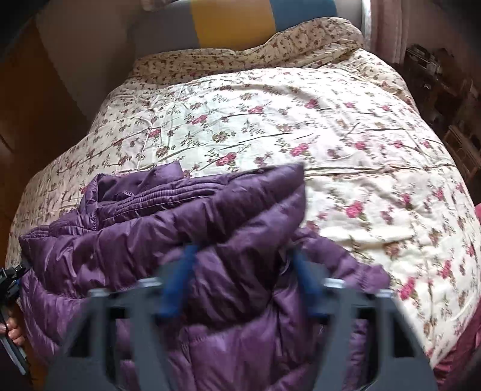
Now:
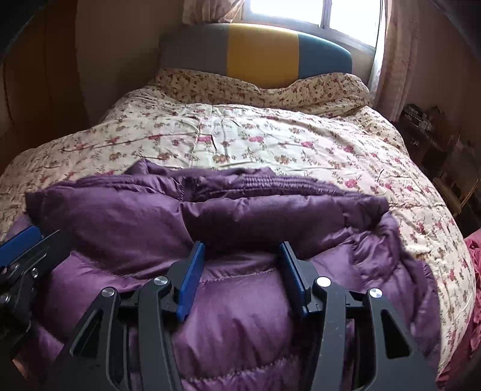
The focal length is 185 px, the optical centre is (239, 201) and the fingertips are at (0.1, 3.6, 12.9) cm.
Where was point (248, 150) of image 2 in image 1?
[189, 135]
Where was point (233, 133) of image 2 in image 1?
[180, 118]
